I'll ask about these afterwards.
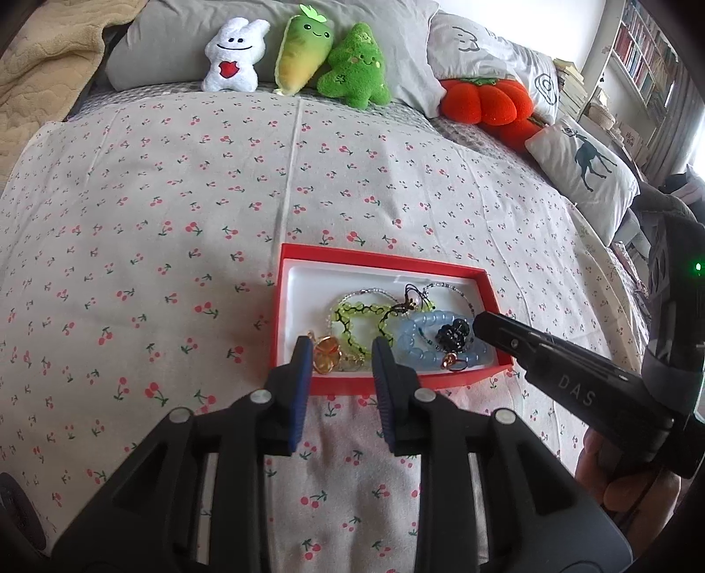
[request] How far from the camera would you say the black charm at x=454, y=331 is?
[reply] ~7.3 inches
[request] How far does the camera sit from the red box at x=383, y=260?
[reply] ~7.9 inches
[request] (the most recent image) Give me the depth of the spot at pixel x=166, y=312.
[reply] ~6.9 inches
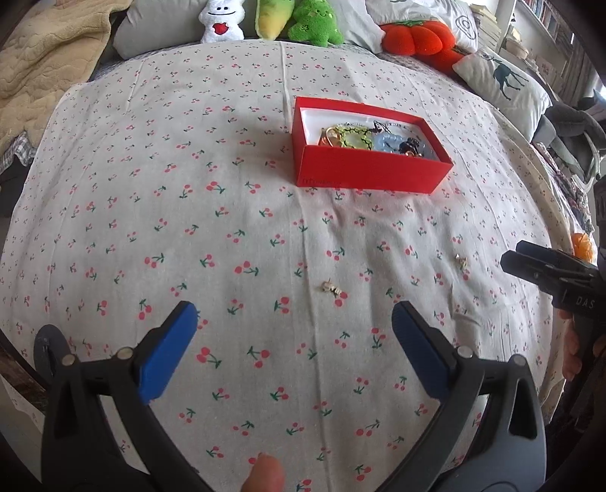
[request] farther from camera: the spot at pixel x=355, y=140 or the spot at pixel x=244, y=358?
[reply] The spot at pixel x=355, y=140
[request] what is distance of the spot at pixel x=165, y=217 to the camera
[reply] ~7.5 inches
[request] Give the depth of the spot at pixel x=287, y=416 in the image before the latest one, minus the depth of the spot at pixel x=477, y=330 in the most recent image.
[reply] -3.5 inches
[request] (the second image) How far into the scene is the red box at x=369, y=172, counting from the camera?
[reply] ~8.7 inches
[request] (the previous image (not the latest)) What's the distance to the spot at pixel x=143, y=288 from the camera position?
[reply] ~7.1 inches
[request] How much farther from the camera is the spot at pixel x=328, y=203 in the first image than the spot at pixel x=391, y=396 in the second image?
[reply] 6.1 inches
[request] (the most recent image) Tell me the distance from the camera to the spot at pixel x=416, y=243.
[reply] ~8.4 inches
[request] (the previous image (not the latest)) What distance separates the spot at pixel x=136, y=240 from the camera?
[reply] ~7.9 inches
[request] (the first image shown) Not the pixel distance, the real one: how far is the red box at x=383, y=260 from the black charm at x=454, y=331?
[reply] ~3.0 inches
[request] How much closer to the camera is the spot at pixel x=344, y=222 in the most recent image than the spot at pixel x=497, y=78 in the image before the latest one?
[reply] 14.1 inches
